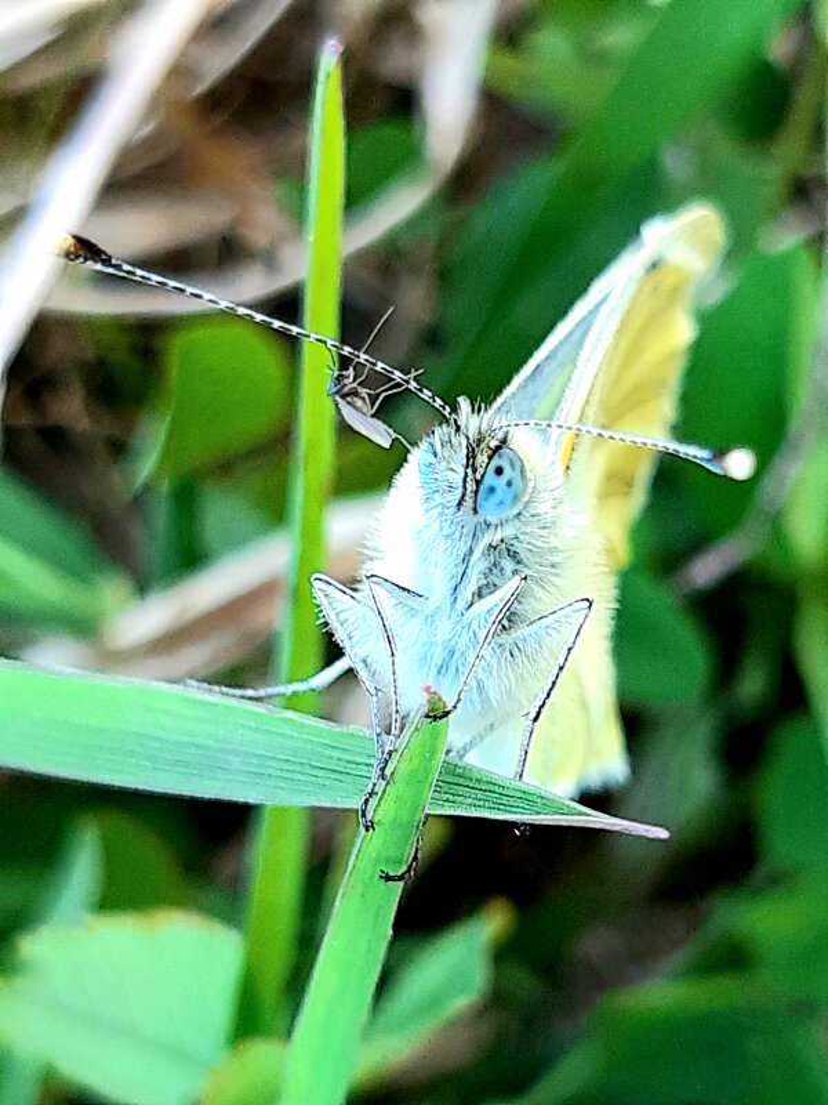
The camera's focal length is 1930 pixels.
In this image, the depth of the green leaf seen at (305, 557) is roughly 5.0 centimeters.
